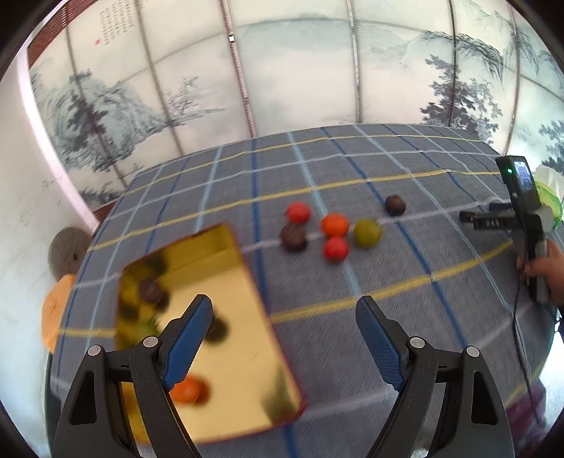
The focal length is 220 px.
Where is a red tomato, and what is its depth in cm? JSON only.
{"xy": [298, 214], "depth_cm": 30.5}
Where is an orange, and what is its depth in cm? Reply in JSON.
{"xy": [335, 224], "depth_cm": 27.3}
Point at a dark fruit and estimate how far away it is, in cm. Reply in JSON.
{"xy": [292, 234], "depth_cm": 27.7}
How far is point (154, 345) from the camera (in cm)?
6.5
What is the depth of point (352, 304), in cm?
22.5
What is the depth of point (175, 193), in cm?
44.9
